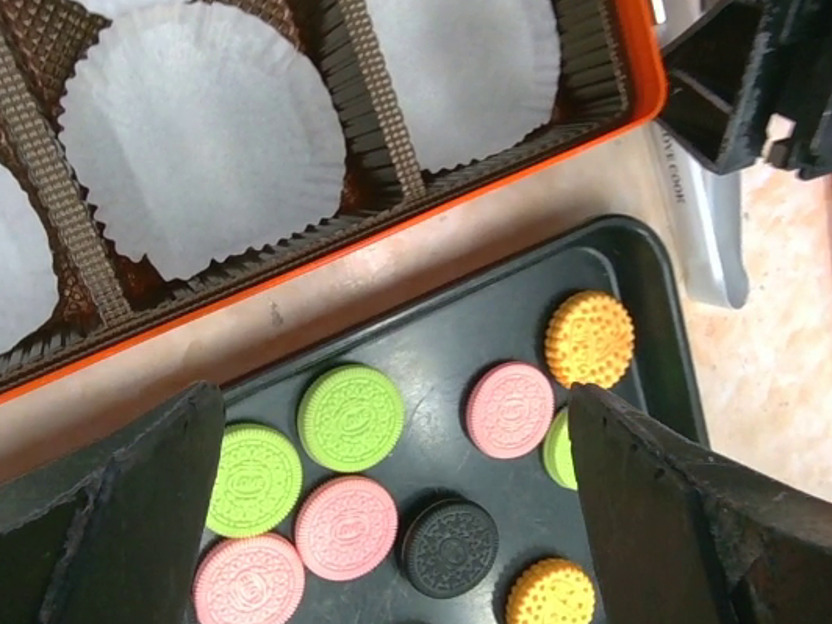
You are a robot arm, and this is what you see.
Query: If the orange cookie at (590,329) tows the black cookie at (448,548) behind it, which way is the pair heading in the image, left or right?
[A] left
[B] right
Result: [B] right
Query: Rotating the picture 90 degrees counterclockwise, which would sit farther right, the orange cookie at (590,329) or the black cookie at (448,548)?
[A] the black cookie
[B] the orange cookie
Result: [A] the black cookie
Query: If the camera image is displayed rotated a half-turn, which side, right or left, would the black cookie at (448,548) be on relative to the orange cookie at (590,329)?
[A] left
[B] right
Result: [B] right
